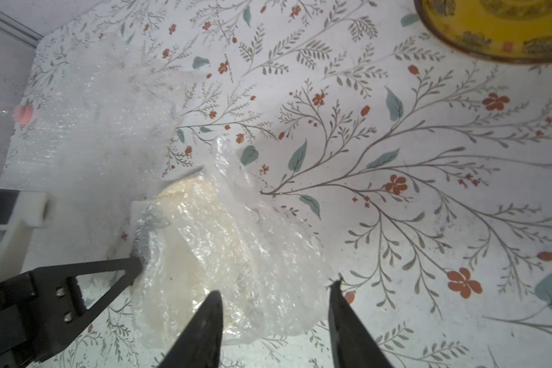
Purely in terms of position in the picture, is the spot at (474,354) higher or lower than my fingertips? lower
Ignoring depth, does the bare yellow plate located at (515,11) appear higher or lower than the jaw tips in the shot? higher
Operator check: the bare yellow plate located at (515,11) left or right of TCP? right
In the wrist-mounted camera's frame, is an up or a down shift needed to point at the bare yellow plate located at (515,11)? up
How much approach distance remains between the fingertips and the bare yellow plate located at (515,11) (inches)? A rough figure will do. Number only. 6
